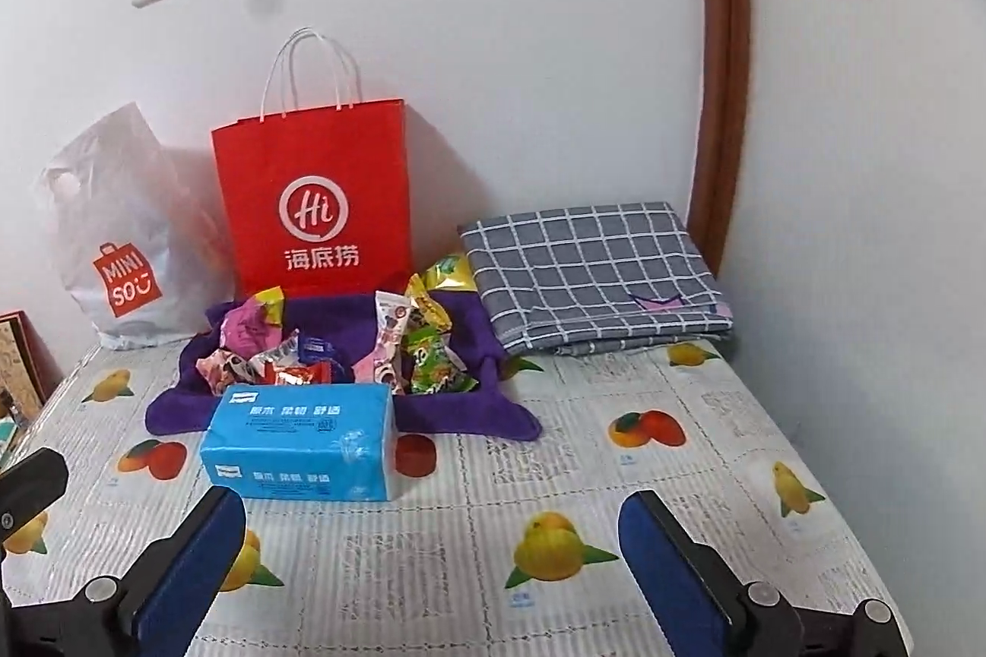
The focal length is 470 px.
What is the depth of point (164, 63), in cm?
47.4
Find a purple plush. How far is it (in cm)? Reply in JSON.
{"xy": [345, 322], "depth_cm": 58.9}
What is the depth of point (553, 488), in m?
0.369
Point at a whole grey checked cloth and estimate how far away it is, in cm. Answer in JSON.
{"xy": [603, 278], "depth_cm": 58.8}
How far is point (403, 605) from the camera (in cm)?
28.7
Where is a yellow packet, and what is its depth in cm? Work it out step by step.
Location: (446, 274)
Edges: (424, 272), (472, 272)
Span in the image = 472 − 424 = 48 px
True span ≈ 6.3 cm
Distance from the camera = focal length × true span / span in the image = 470 × 6.3 / 48 = 61.7 cm
